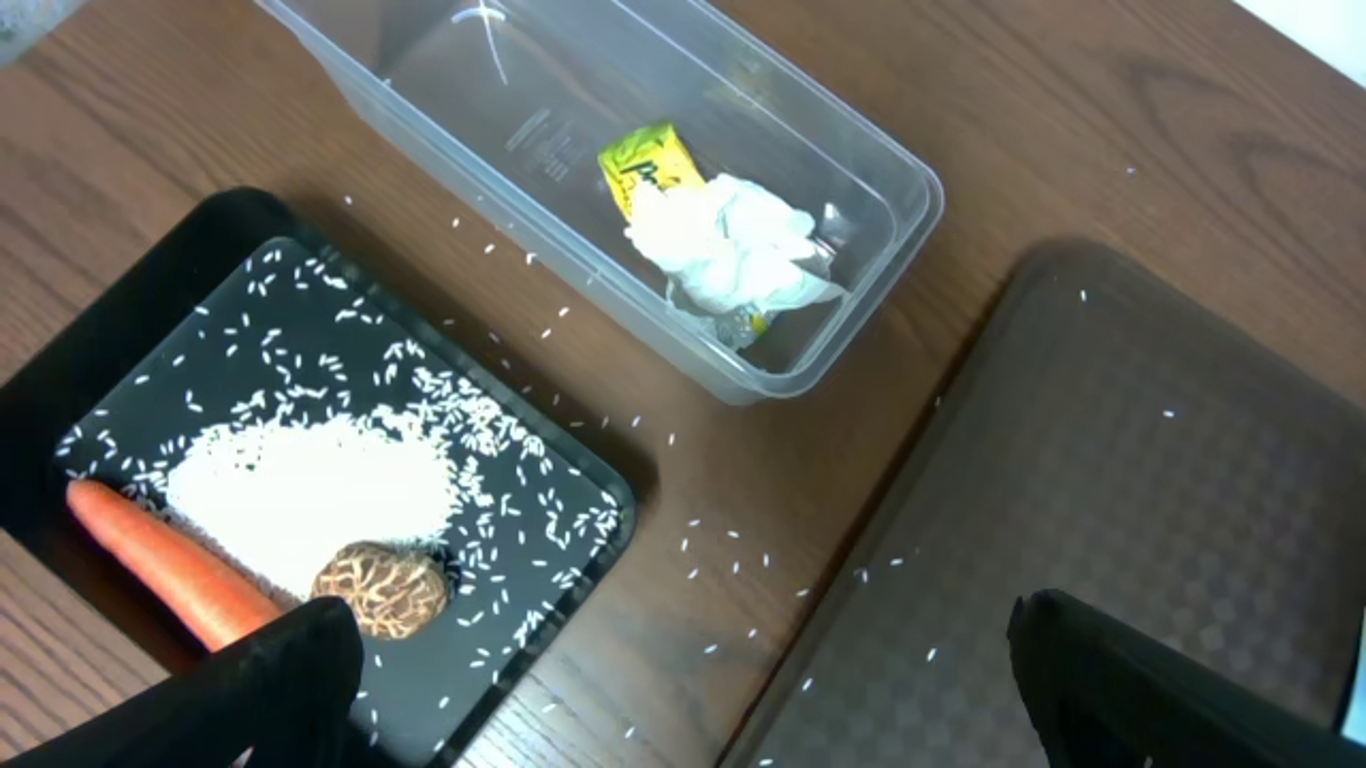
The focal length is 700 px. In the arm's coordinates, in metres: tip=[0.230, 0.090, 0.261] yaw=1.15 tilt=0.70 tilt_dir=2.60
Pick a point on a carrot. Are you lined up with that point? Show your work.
Carrot: pixel (173, 577)
Going straight down, the gripper lands at: (630, 574)
Error right in the image ≈ -0.213 m
Error up in the image ≈ -0.004 m
Image right, in the arm's axes = (cos(yaw), sin(yaw)) = (cos(1.15), sin(1.15)) = (0.408, 0.913)
Image up, in the arm's axes = (-sin(yaw), cos(yaw)) = (-0.913, 0.408)
Move = error right × image right + error up × image up = -0.213 × (0.408, 0.913) + (-0.004) × (-0.913, 0.408) = (-0.083, -0.196) m
Target = tip + move = (0.230, 0.090) + (-0.083, -0.196) = (0.147, -0.106) m
Length of the move = √((-0.083)² + (-0.196)²) = 0.213 m
Lined up (within 0.02 m)? 0.213 ≥ 0.02, so no
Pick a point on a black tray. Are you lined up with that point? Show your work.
Black tray: pixel (129, 365)
Going straight down, the gripper lands at: (630, 574)
Error right in the image ≈ -0.260 m
Error up in the image ≈ 0.099 m
Image right, in the arm's axes = (cos(yaw), sin(yaw)) = (cos(1.15), sin(1.15)) = (0.408, 0.913)
Image up, in the arm's axes = (-sin(yaw), cos(yaw)) = (-0.913, 0.408)
Move = error right × image right + error up × image up = -0.260 × (0.408, 0.913) + 0.099 × (-0.913, 0.408) = (-0.196, -0.197) m
Target = tip + move = (0.230, 0.090) + (-0.196, -0.197) = (0.034, -0.107) m
Length of the move = √((-0.196)² + (-0.197)²) = 0.278 m
Lined up (within 0.02 m)? 0.278 ≥ 0.02, so no
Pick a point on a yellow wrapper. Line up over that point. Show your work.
Yellow wrapper: pixel (647, 165)
Going straight down, the gripper lands at: (630, 574)
Error right in the image ≈ 0.002 m
Error up in the image ≈ 0.211 m
Image right, in the arm's axes = (cos(yaw), sin(yaw)) = (cos(1.15), sin(1.15)) = (0.408, 0.913)
Image up, in the arm's axes = (-sin(yaw), cos(yaw)) = (-0.913, 0.408)
Move = error right × image right + error up × image up = 0.002 × (0.408, 0.913) + 0.211 × (-0.913, 0.408) = (-0.192, 0.088) m
Target = tip + move = (0.230, 0.090) + (-0.192, 0.088) = (0.038, 0.178) m
Length of the move = √((-0.192)² + 0.088²) = 0.211 m
Lined up before the move (within 0.02 m)? 0.211 ≥ 0.02, so no
